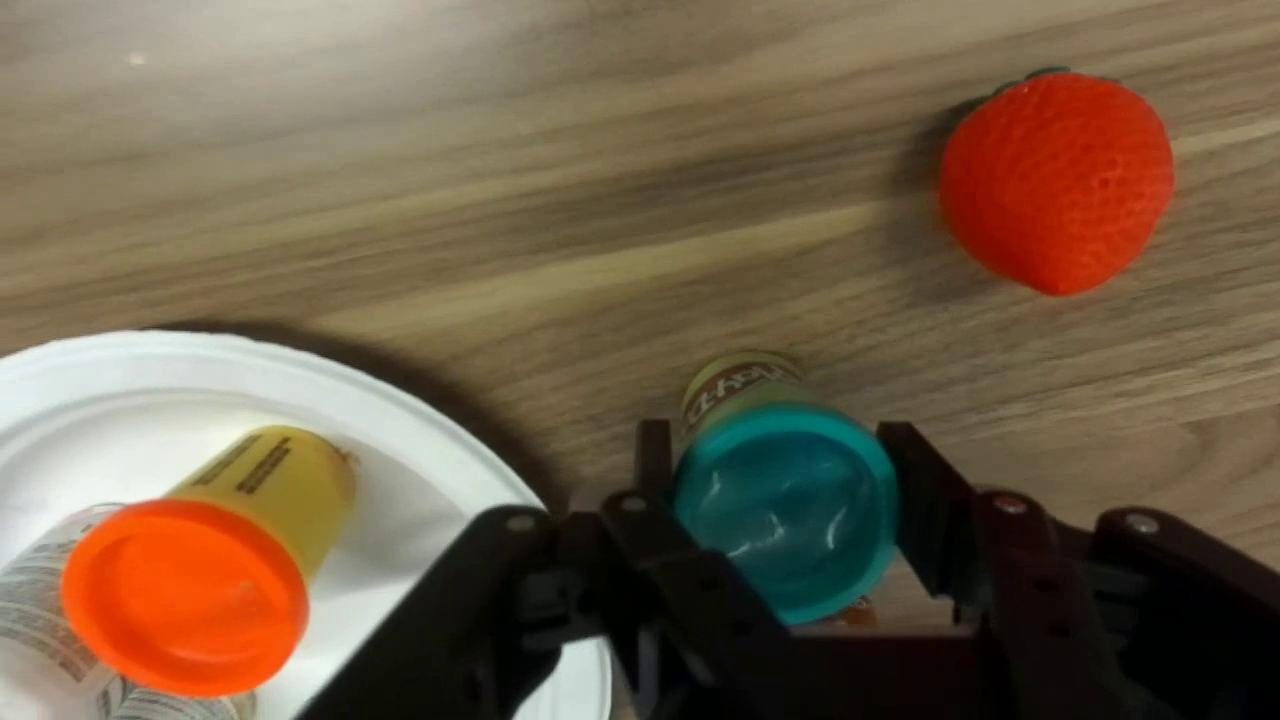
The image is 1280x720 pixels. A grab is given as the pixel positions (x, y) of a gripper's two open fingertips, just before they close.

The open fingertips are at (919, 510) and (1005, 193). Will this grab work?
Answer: No

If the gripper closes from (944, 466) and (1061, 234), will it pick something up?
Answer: No

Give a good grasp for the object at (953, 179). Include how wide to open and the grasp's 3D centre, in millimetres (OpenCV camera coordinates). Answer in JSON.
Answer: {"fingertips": [[961, 305], [1090, 21]], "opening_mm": 65, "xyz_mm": [86, -43, 166]}

